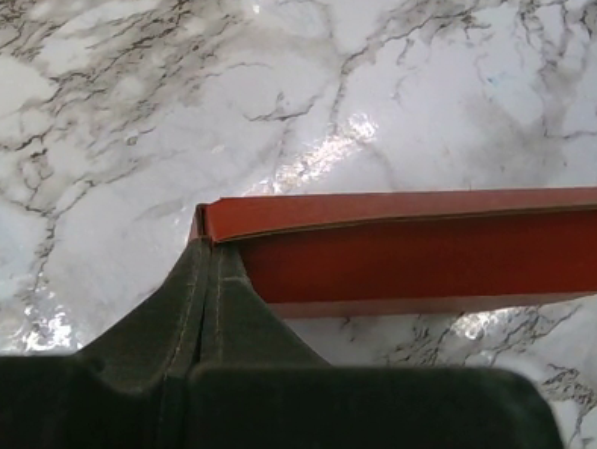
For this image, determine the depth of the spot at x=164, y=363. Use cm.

7.7 cm.

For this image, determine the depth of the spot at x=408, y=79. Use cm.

27.2 cm.

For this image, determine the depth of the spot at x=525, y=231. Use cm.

16.8 cm.

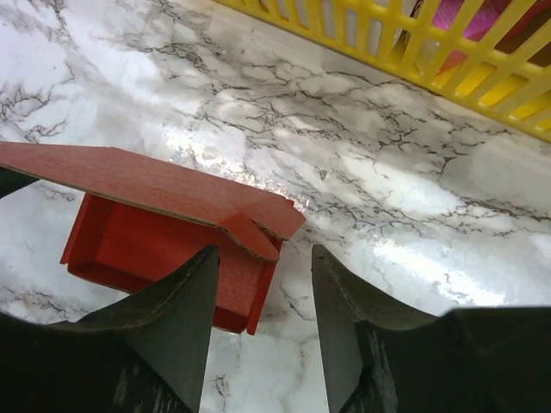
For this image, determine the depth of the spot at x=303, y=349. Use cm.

21.1 cm.

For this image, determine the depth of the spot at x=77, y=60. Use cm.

26.1 cm.

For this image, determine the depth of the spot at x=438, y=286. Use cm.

20.4 cm.

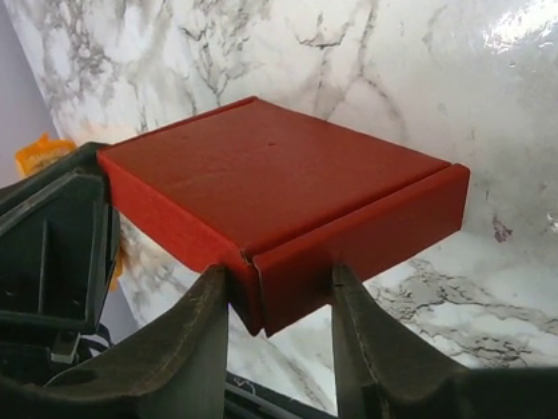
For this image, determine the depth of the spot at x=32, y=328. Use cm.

26.1 cm.

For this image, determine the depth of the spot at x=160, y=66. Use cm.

34.9 cm.

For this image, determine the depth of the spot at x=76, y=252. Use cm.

24.1 cm.

